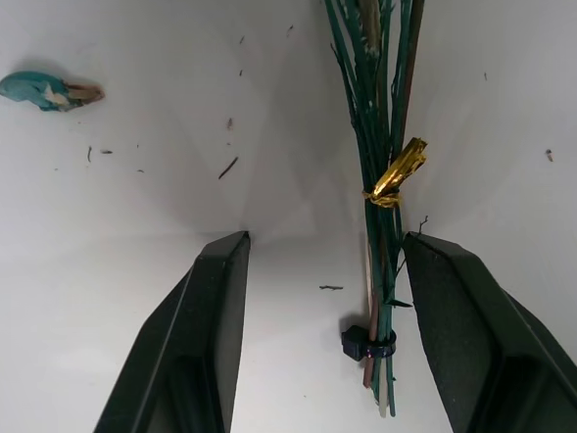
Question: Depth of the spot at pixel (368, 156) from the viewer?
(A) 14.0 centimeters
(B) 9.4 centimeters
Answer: B

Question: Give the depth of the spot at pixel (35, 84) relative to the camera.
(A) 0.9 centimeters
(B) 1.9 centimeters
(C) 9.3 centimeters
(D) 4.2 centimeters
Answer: C

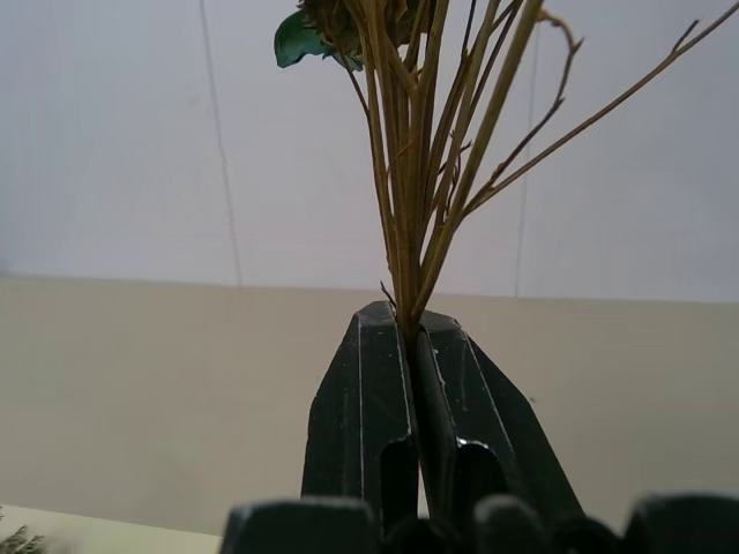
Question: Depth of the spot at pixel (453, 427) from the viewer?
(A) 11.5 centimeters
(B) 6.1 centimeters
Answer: B

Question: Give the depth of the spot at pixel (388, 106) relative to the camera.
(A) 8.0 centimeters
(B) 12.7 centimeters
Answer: A

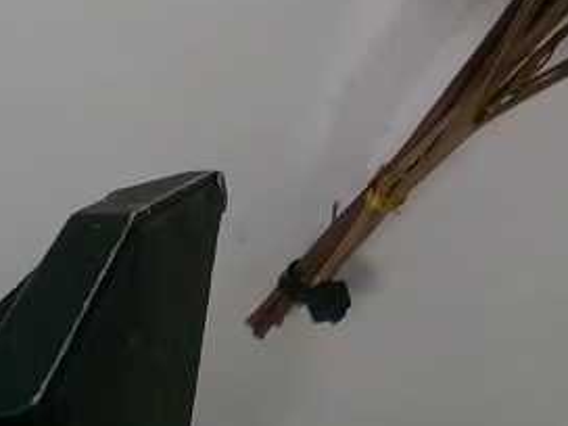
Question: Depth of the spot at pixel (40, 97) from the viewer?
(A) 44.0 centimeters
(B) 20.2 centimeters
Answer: B

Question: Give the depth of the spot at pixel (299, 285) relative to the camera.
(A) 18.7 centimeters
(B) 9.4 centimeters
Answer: A

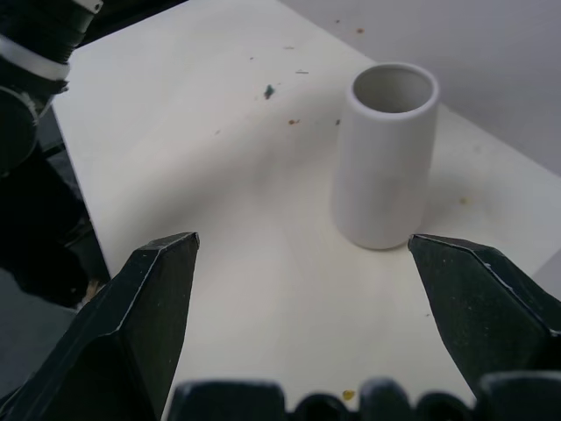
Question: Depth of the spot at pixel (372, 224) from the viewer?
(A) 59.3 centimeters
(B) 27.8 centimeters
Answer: B

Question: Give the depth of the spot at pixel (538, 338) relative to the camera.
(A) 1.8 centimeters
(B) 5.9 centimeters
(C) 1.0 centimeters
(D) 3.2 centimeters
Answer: B

